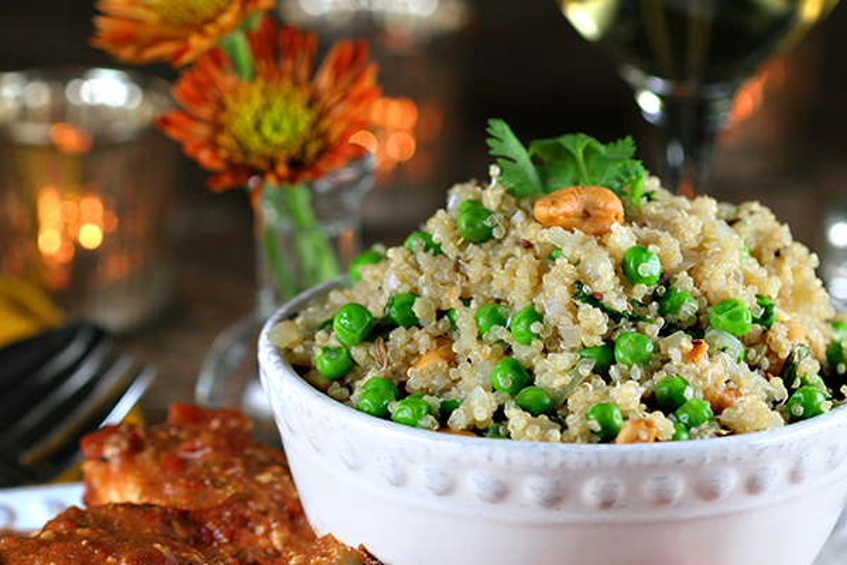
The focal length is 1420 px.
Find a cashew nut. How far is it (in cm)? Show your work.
Pixel: (580, 209)
Edges: (535, 208), (623, 211)
Span in the image = √((623 - 535)² + (211 - 208)²) = 88 px
Actual span ≈ 2.1 cm
Distance = focal length · actual span / span in the image = 1420 · 2.1 / 88 = 33.9 cm
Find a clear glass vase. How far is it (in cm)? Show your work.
Pixel: (283, 273)
Edges: (220, 406), (367, 157)
Span in the image = √((367 - 220)² + (406 - 157)²) = 289 px
Actual span ≈ 9.9 cm
Distance = focal length · actual span / span in the image = 1420 · 9.9 / 289 = 48.6 cm
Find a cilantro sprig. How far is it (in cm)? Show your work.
Pixel: (565, 163)
Edges: (491, 154), (645, 173)
Span in the image = √((645 - 491)² + (173 - 154)²) = 155 px
Actual span ≈ 3.9 cm
Distance = focal length · actual span / span in the image = 1420 · 3.9 / 155 = 35.7 cm
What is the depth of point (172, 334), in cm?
62.9
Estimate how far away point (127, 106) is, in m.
0.626
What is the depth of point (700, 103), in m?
0.463
